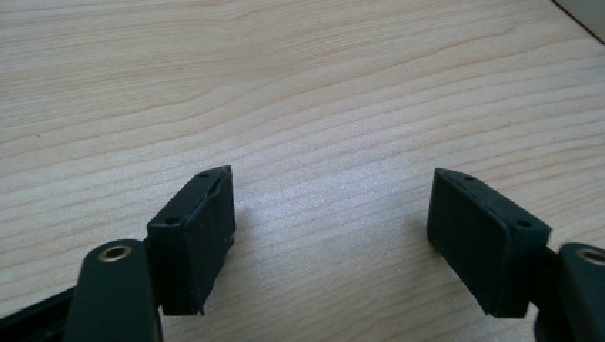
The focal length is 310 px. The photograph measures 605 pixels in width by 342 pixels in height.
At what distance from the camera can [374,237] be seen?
0.350ft

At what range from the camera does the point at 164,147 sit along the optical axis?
123mm

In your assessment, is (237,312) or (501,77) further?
(501,77)

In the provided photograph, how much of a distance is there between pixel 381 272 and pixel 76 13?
197 mm

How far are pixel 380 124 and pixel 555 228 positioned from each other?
0.239 ft

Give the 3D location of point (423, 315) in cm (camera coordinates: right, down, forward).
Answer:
(3.7, 4.4, 9.4)

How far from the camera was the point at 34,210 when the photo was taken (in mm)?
110

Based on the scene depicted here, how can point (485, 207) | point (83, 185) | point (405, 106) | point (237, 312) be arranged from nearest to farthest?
point (485, 207), point (237, 312), point (83, 185), point (405, 106)

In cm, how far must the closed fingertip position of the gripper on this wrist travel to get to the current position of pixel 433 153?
4.6

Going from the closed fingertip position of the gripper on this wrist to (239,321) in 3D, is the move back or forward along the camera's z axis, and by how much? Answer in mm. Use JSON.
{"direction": "back", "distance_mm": 20}

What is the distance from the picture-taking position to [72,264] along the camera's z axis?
101 mm

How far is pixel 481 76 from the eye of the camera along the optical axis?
0.476 ft

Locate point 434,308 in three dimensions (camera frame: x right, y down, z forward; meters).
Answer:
(0.041, 0.043, 0.095)

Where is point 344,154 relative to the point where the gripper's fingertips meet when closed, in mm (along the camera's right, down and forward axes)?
(7, -14, 9)

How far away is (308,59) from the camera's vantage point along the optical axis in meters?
0.149

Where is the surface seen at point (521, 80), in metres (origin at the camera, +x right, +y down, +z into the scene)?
(0.102, -0.043, 0.144)

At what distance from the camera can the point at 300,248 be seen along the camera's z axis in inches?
4.11

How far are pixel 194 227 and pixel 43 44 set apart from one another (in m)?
0.154

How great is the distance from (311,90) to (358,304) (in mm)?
90

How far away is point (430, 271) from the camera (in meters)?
0.101

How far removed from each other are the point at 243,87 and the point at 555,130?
0.444 feet

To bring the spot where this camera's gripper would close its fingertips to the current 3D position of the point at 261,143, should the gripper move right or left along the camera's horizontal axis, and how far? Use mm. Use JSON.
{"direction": "left", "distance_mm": 26}

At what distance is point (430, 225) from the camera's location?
104 mm

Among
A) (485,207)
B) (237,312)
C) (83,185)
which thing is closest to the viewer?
(485,207)

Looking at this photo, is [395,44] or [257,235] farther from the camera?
[395,44]

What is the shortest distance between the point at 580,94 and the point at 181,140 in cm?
17.7

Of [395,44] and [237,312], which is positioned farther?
[395,44]
